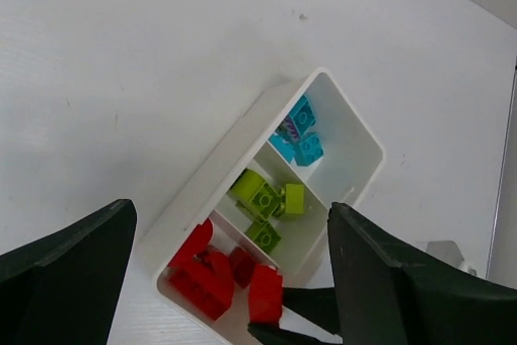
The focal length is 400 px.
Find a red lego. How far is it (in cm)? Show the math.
Position in the image: (265, 294)
Endpoints: (265, 266), (265, 322)
Apparent span = 322 - 266 = 56 px
True span ≈ 4.5 cm
Depth = focal length × true span / apparent span = 400 × 4.5 / 56 = 32.1 cm
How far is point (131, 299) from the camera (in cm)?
40.6
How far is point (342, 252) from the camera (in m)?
0.123
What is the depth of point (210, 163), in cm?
41.6
